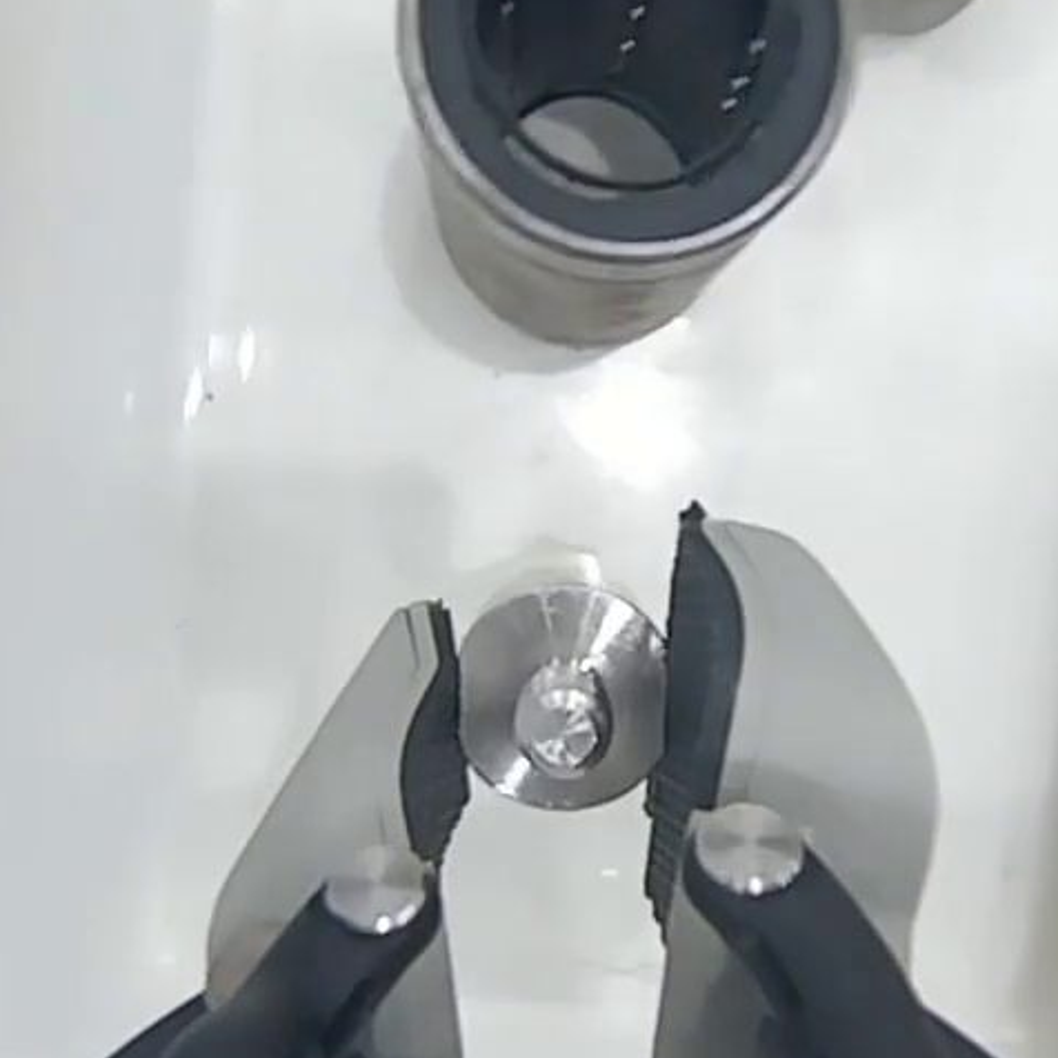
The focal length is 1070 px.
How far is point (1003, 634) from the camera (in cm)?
20.0
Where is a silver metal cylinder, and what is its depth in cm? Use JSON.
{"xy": [623, 12], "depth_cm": 14.1}
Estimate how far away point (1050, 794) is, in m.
0.20
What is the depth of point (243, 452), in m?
0.18
